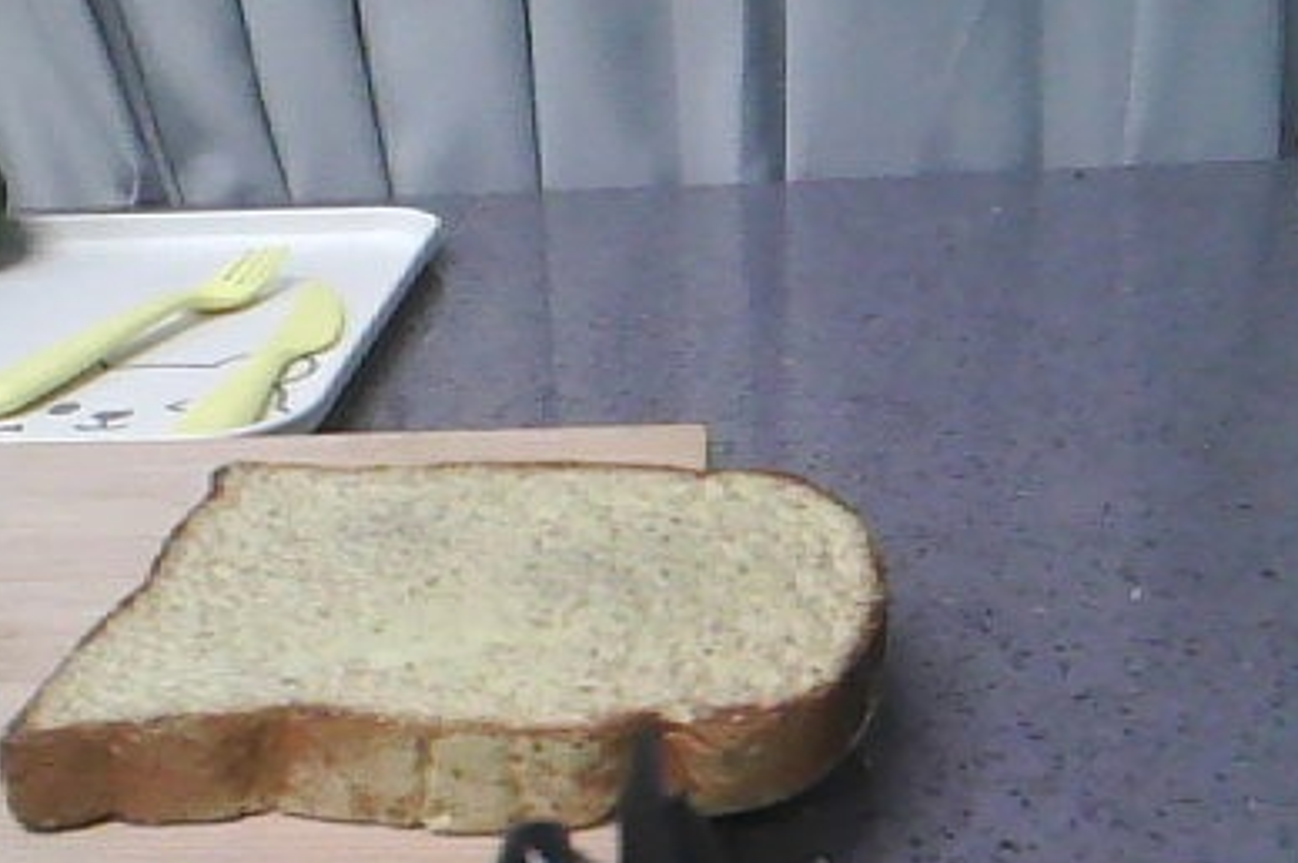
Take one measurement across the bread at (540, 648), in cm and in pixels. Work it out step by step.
Real size ~ 14.1 cm
Edges: (75, 648), (881, 648)
Size in pixels = 881 - 75 = 806 px
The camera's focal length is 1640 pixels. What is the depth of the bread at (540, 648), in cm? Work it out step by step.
Depth = focal length * real size / size in pixels = 1640 * 14.1 / 806 = 28.7 cm
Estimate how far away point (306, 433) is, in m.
0.464
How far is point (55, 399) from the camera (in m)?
0.516
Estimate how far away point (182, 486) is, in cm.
40.7
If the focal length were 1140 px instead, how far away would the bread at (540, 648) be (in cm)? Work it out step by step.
Depth = focal length * real size / size in pixels = 1140 * 14.1 / 806 = 19.9 cm
